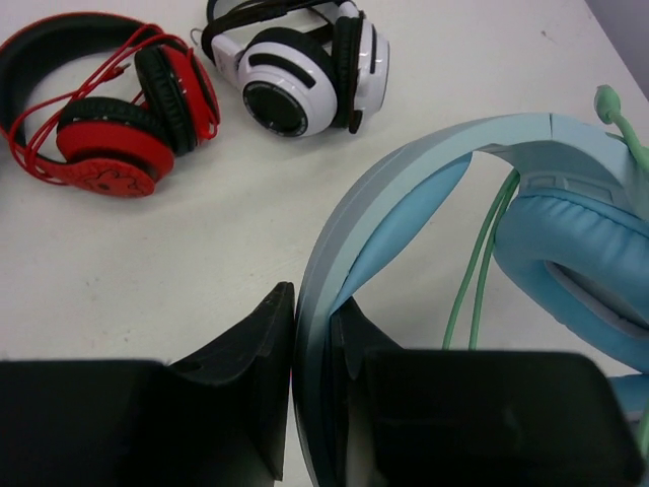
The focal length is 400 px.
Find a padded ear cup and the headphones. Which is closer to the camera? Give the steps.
Padded ear cup: pixel (551, 227), depth ≈ 15.4 cm
Headphones: pixel (300, 90), depth ≈ 33.2 cm
Compare the depths: 15.4 < 33.2
Closer: padded ear cup
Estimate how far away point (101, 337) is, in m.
0.328
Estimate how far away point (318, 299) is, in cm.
10.9
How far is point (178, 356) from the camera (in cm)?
33.8
